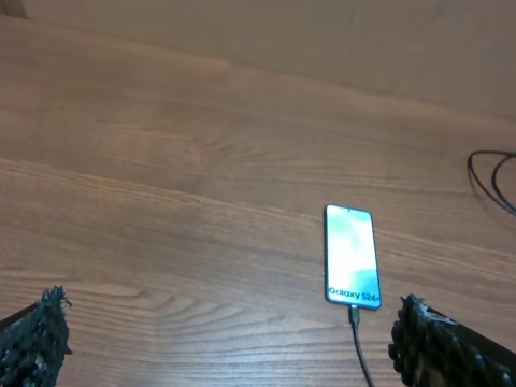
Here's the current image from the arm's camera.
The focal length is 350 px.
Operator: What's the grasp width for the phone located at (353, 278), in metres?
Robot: Something like 0.077 metres.
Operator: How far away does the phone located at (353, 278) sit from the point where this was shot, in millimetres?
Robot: Around 483 millimetres.
